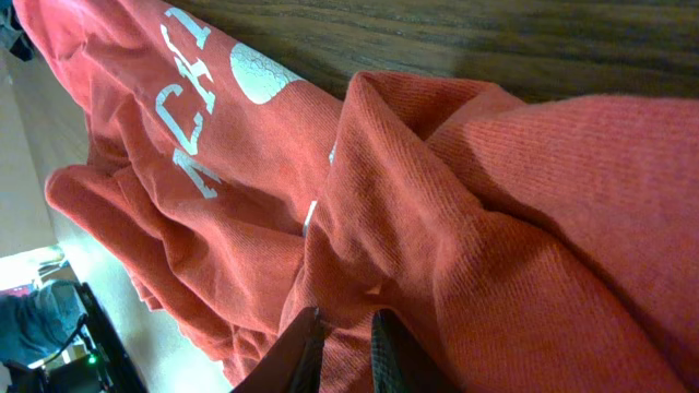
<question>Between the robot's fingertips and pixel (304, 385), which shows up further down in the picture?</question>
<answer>pixel (304, 385)</answer>
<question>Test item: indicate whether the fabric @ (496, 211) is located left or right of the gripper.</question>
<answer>right</answer>
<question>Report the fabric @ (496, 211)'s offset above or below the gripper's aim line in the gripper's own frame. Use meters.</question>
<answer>0.04 metres up</answer>
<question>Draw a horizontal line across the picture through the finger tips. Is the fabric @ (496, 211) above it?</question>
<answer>yes</answer>
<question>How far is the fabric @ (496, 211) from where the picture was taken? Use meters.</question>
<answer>0.07 metres</answer>
